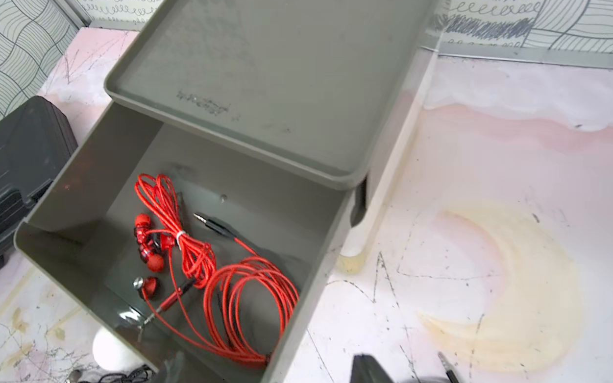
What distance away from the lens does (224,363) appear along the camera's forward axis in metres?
0.20

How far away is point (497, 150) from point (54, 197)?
0.43 m

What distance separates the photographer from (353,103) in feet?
0.64

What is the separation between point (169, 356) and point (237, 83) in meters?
0.16

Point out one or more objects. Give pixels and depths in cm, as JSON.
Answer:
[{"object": "red earphones", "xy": [207, 265], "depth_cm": 21.8}]

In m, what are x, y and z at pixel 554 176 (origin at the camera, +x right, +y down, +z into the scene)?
(0.254, -0.015, 0.379)

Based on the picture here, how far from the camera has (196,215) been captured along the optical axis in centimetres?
24.5

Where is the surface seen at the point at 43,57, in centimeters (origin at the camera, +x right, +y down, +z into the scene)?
(-53.8, -25.7, 60.6)

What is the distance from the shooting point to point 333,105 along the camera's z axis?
0.20 meters

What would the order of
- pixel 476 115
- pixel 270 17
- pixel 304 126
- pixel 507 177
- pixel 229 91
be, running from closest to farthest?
1. pixel 304 126
2. pixel 229 91
3. pixel 270 17
4. pixel 507 177
5. pixel 476 115

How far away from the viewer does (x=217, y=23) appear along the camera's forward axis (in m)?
0.25

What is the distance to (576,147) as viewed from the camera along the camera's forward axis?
388mm

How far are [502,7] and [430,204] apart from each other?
246mm

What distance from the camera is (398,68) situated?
0.654 feet

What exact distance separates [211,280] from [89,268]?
4.43 inches

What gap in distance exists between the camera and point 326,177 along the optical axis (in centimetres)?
17.3

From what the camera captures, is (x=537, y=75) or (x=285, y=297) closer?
(x=285, y=297)

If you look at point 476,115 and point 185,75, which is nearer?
point 185,75
